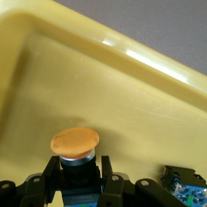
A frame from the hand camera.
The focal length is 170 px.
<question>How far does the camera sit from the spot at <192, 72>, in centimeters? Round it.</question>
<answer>14</answer>
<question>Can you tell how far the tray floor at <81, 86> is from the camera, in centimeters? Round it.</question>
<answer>16</answer>
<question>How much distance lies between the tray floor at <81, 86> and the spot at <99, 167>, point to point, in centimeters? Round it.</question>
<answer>9</answer>
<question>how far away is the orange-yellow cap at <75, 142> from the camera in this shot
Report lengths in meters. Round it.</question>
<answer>0.13</answer>
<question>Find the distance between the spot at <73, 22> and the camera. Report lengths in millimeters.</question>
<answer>119</answer>
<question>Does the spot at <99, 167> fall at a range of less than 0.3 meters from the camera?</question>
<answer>Yes.</answer>
